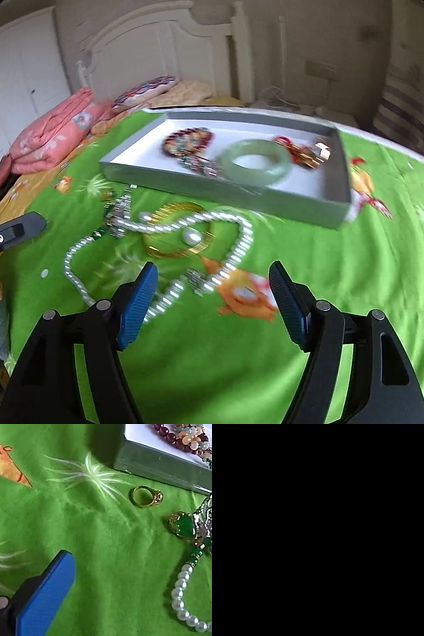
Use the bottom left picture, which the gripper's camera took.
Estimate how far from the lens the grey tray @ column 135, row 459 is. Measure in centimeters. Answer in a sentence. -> Relative to the camera, the grey tray @ column 135, row 459 sits at a depth of 19.3 centimeters.
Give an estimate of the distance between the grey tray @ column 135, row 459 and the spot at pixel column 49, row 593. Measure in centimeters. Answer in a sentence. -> The Euclidean distance from the grey tray @ column 135, row 459 to the spot at pixel column 49, row 593 measures 13.8 centimeters.
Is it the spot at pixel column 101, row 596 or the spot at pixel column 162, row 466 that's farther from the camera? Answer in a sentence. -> Of the spot at pixel column 101, row 596 and the spot at pixel column 162, row 466, the one sitting further away is the spot at pixel column 162, row 466.
